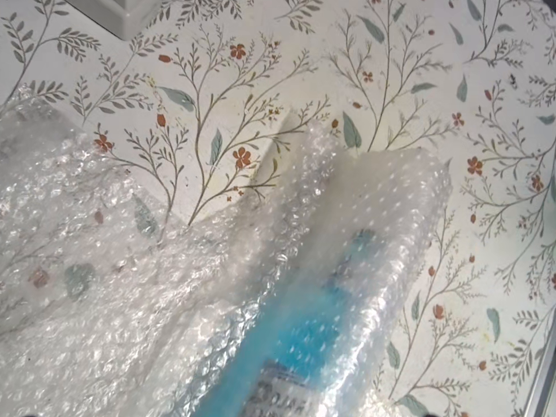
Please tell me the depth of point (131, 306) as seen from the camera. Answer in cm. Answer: approx. 24.3 centimetres
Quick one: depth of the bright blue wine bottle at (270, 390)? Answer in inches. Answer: approx. 8.6 inches
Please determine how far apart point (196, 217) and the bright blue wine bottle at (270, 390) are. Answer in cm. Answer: approx. 12.3 centimetres
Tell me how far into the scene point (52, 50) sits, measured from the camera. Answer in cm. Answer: approx. 26.2 centimetres
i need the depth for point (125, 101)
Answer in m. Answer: approx. 0.274 metres
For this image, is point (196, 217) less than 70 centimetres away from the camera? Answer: yes
